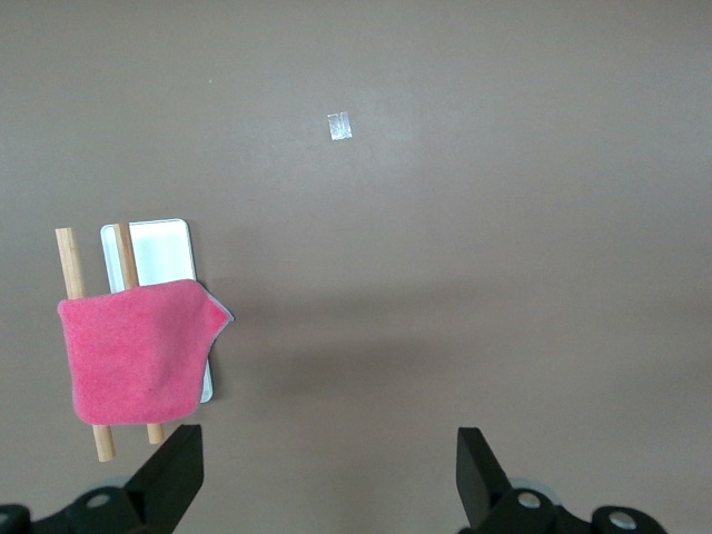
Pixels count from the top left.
How much distance separates the camera from the cloth seen at (139, 342)? Answer in a sentence. Answer: It's about 17.4 inches away.
Not the pixel distance, the real one: how far is the cloth seen at (139, 342) from the white tray seen at (161, 241)? Tell me briefly. Answer: Just about 5.7 inches.
With the gripper opened to 4 inches, will the cloth seen at (139, 342) fit between the fingers? Answer: no
depth of the white tray seen at (161, 241)
Tell me briefly. Answer: Depth: 21.1 inches.
